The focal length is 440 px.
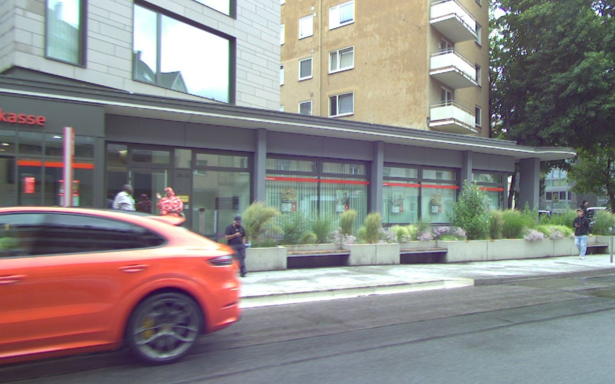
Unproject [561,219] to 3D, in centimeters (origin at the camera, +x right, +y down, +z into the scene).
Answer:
(1109, 115, 1863)

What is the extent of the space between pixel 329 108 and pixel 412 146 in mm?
10034

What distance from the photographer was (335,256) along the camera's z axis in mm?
13194

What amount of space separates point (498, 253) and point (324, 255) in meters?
6.89

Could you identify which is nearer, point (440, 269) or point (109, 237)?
point (109, 237)

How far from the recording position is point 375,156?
1801cm

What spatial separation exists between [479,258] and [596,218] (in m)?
9.49

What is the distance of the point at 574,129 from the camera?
26.4m

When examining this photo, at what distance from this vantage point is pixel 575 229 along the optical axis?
1636 centimetres

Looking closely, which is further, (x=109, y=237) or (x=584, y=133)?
(x=584, y=133)

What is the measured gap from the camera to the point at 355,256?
506 inches

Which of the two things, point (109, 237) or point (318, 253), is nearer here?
point (109, 237)

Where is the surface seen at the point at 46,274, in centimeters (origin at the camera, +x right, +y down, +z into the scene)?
(-245, 75, 433)

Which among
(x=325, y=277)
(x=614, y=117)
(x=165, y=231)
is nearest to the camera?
(x=165, y=231)

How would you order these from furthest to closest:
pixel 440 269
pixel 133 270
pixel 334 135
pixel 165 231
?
pixel 334 135 > pixel 440 269 > pixel 165 231 > pixel 133 270

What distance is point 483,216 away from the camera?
52.5 feet

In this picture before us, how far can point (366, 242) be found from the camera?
42.7 feet

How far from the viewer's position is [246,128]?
15910mm

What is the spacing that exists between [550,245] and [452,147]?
597 centimetres

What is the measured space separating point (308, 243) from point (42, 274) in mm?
8863

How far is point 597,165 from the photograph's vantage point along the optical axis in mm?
34805

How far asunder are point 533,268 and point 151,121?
487 inches

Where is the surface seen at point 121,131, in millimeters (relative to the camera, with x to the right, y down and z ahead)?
(-5708, -1789, 14124)
